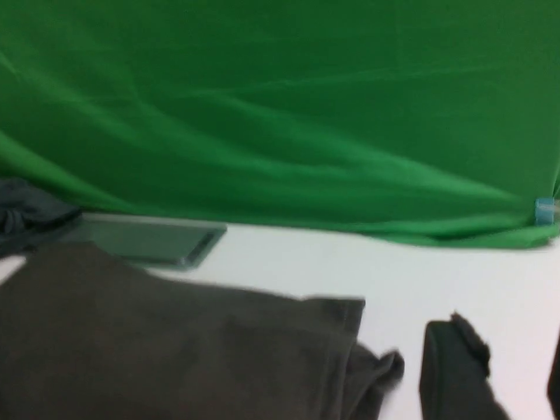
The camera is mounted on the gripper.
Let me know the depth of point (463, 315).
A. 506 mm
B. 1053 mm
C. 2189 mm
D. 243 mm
A
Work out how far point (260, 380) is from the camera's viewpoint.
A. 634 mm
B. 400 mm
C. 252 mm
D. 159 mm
B
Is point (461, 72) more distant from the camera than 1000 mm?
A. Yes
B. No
B
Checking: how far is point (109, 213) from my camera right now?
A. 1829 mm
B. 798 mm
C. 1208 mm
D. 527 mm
B
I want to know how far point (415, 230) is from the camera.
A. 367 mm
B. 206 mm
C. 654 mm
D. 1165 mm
C
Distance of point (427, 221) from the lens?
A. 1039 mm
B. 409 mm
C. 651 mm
C
